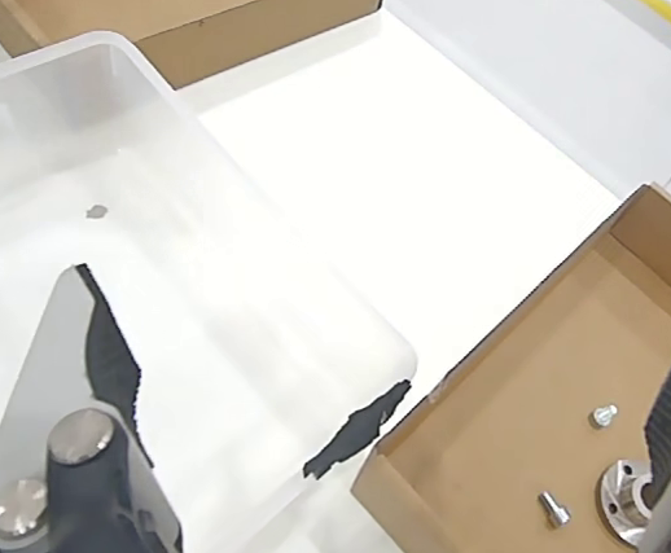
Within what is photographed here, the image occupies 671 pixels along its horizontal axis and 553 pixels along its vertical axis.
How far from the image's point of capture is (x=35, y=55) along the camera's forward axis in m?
0.396

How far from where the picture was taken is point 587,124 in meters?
1.500

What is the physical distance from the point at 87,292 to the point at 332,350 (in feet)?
1.039

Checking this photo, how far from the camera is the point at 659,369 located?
452 millimetres

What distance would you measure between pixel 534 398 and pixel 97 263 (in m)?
0.300

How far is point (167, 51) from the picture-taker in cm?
48.3

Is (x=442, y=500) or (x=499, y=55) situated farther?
(x=499, y=55)

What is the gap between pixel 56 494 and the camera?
3.29 inches

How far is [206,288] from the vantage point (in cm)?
43.4

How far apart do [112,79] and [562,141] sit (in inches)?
49.39

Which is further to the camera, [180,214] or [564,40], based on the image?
[564,40]

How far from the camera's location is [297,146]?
511mm

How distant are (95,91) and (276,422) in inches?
9.77

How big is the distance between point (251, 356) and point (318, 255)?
9.2cm

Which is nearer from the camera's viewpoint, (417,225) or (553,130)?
(417,225)

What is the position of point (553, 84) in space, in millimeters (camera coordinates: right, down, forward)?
(554, -478, 1552)

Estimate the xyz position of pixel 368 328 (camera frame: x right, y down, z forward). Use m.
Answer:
(0.015, 0.034, 0.358)

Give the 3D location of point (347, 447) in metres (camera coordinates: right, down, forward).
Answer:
(0.004, 0.084, 0.309)

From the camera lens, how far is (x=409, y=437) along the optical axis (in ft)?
1.304

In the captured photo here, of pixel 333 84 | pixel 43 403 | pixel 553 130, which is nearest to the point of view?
pixel 43 403

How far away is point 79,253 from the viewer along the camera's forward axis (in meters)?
0.429

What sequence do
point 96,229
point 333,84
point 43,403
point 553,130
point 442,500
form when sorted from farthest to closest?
point 553,130 > point 333,84 > point 96,229 > point 442,500 > point 43,403

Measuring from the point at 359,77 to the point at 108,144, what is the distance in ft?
0.724
